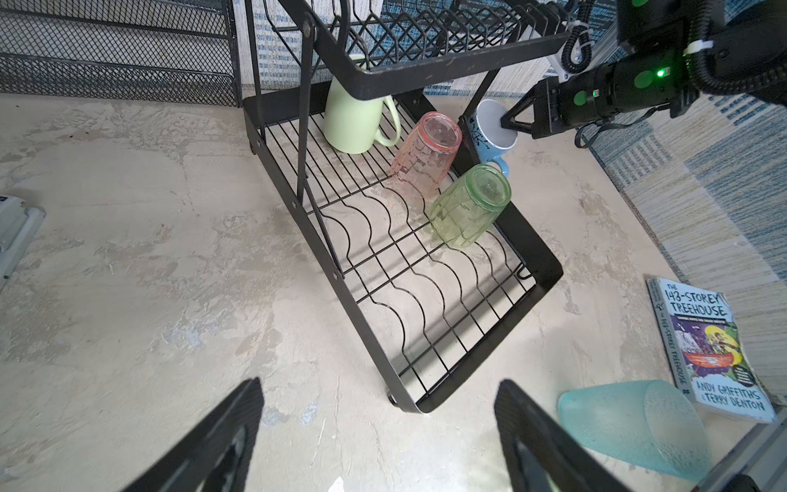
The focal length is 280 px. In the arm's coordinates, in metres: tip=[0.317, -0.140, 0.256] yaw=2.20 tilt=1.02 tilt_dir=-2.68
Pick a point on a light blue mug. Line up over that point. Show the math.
Light blue mug: pixel (489, 141)
Spot straight below the gripper: (320, 405)
Offset right in the picture ≈ 0.204 m
Offset up in the picture ≈ 0.319 m
Picture right, in the arm's axes = (cos(yaw), sin(yaw)) = (cos(2.20), sin(2.20)) = (-0.589, 0.808)
Picture up, in the arm's axes = (-sin(yaw), cos(yaw)) = (-0.808, -0.589)
Move = offset right * picture right + offset up * picture up = 0.204 * (-0.589, 0.808) + 0.319 * (-0.808, -0.589) = (-0.378, -0.023) m
Target = tip + move = (0.317, -0.140) + (-0.378, -0.023) = (-0.061, -0.163) m
Length of the move = sqrt((-0.378)^2 + (-0.023)^2) = 0.379 m
Lined up to begin with (within 0.02 m)? 0.379 >= 0.02, so no
